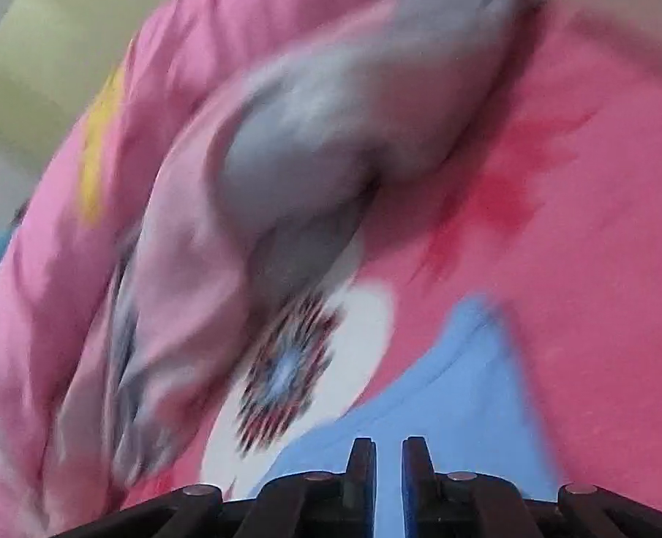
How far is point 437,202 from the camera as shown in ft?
1.090

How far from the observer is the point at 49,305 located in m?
0.499

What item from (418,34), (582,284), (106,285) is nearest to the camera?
(582,284)

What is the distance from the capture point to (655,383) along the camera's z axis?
5.55 inches

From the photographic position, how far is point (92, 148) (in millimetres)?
468

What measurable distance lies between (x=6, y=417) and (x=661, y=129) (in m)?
0.640

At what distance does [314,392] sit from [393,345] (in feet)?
0.234

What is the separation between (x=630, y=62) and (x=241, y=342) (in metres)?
0.377

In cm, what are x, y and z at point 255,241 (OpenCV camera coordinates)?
(-5.9, -2.2, 43.0)

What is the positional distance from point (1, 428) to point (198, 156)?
1.358ft

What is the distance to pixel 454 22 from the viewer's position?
337 mm

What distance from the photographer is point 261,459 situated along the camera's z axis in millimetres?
341

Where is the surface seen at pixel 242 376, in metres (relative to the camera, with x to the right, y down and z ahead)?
(-0.075, 0.088, 0.448)

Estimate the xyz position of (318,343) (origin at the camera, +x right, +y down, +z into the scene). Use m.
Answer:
(-0.008, 0.049, 0.361)

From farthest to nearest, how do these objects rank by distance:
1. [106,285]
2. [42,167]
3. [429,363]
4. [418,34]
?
[42,167] > [106,285] > [418,34] > [429,363]

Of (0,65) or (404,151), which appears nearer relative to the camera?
(404,151)

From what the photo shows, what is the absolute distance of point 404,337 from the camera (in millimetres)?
280

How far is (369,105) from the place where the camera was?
1.003 ft

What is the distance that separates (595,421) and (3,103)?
8.120 feet

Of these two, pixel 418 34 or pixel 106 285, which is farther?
pixel 106 285

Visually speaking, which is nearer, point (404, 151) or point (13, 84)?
point (404, 151)

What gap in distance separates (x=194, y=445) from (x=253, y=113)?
30.0 cm

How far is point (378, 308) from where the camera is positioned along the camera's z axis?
1.051ft
